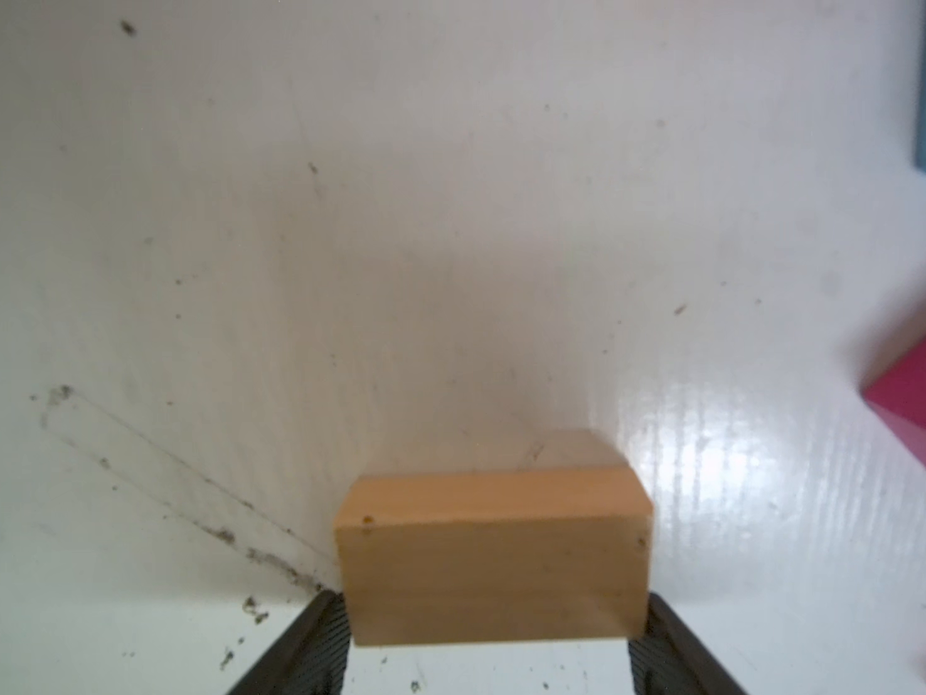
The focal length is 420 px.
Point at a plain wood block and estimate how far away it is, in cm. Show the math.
Position in the image: (474, 555)
Edge pixels: (340, 561), (650, 550)
Span in the image = √((650 − 340)² + (561 − 550)²) = 310 px
Real span ≈ 5.8 cm
Distance = focal length × real span ÷ span in the image = 420 × 5.8 ÷ 310 = 7.9 cm
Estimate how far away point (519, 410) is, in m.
0.08
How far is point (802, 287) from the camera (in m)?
0.07
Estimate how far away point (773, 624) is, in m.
0.10
